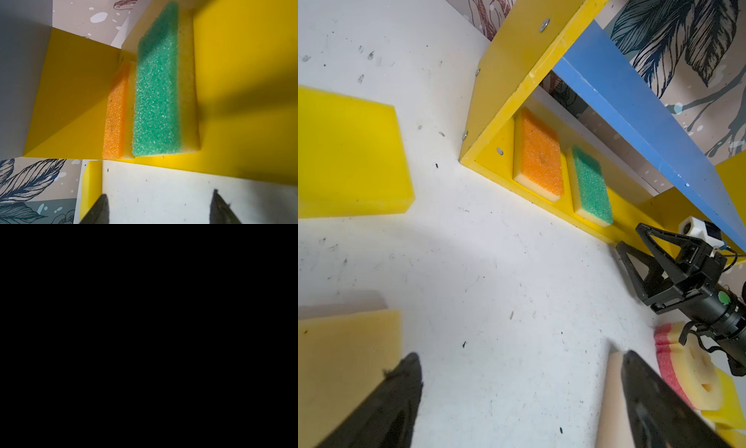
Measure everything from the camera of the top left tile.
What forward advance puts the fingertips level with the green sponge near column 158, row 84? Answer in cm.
7cm
